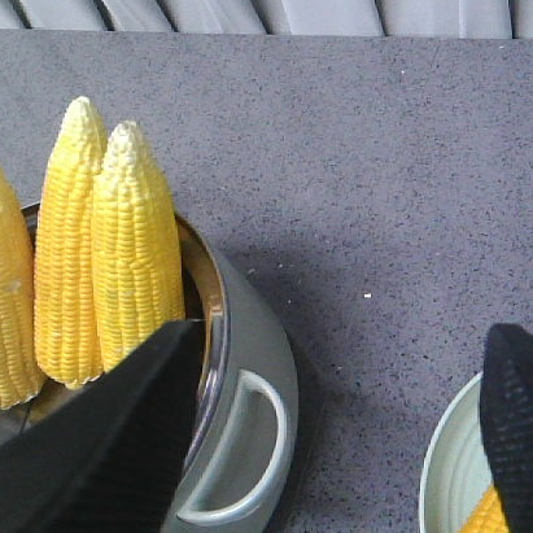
- Distance the end effector must still advance to draw even with the cob near (68, 353), in cm? Reply in plain English.
- Approximately 23.5 cm.
- Gripper needs to go left or right to reach the cob near (68, 353)? Reply in plain English.
- Pretty sure it's left.
